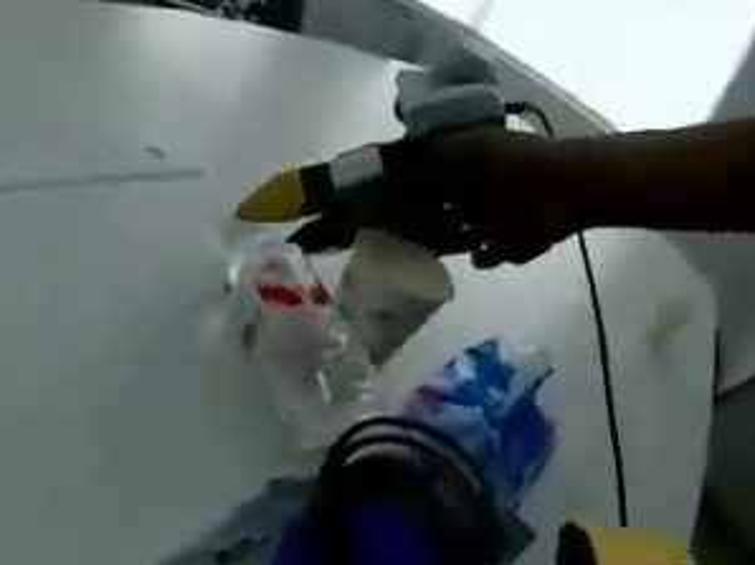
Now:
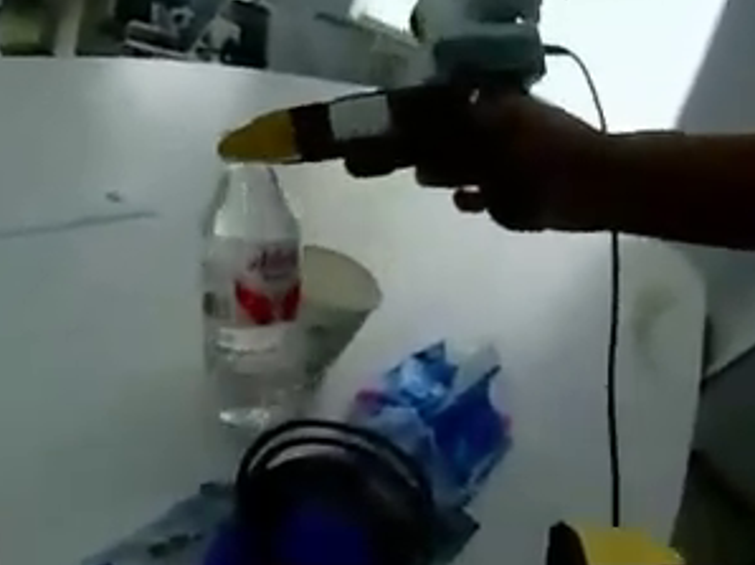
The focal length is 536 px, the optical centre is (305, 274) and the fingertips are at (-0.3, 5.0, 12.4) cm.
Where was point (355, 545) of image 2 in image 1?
[422, 553]
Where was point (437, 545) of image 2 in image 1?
[498, 554]
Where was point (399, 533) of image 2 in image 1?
[464, 541]
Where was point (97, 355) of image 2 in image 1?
[138, 326]
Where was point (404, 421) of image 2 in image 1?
[468, 422]
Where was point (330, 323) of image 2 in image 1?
[397, 310]
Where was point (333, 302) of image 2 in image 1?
[399, 288]
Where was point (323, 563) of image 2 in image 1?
out of view
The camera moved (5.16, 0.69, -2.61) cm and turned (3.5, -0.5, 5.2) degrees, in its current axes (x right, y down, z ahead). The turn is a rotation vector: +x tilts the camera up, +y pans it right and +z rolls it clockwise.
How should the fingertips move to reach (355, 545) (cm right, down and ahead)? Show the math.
Same point in image 1: (422, 553)
Lens distortion: too large to triangulate
Depth by eye ≈ 27.6 cm
Right of the camera ≈ 2.9 cm
Down from the camera ≈ 15.4 cm
From the fingertips = (right, down, depth) − fingertips = (2.9, 15.4, 27.6) − (-0.3, 5.0, 12.4) = (3.2, 10.4, 15.2) cm
Between the fingers? no
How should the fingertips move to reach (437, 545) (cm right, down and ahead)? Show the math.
Same point in image 1: (498, 554)
Lens distortion: too large to triangulate
Depth by eye ≈ 28.5 cm
Right of the camera ≈ 7.9 cm
Down from the camera ≈ 16.2 cm
From the fingertips = (right, down, depth) − fingertips = (7.9, 16.2, 28.5) − (-0.3, 5.0, 12.4) = (8.2, 11.2, 16.1) cm
Between the fingers? no
